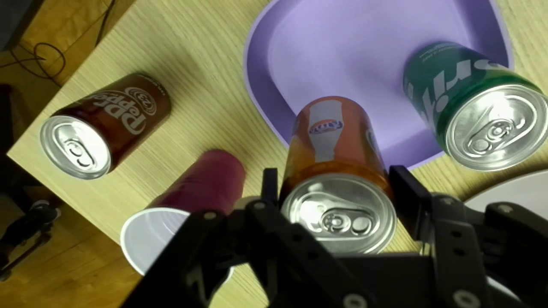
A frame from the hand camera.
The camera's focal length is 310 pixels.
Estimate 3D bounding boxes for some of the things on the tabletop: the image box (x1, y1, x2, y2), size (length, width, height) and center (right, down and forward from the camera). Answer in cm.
- brown Dr Pepper can: [40, 74, 171, 179]; [5.5, 5.2, 10.5]; [-13.2, -3.1, 27.0] cm

